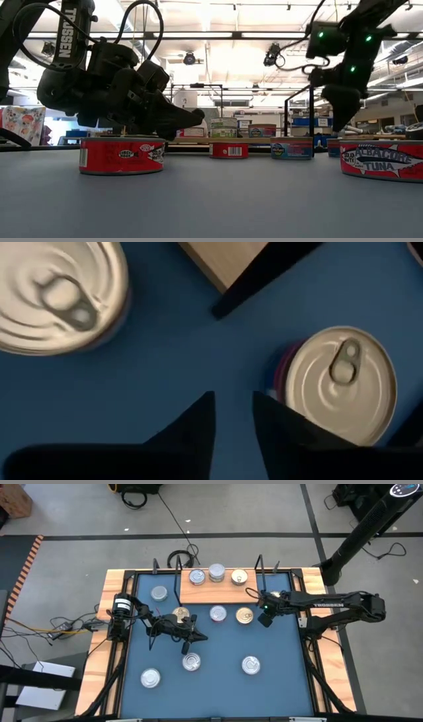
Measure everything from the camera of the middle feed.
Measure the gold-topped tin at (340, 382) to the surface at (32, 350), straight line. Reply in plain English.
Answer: Around 7.1 in, point to point.
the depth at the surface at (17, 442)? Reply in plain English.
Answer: About 5.6 in.
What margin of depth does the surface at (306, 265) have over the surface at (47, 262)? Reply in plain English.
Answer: Around 2.8 in deeper.
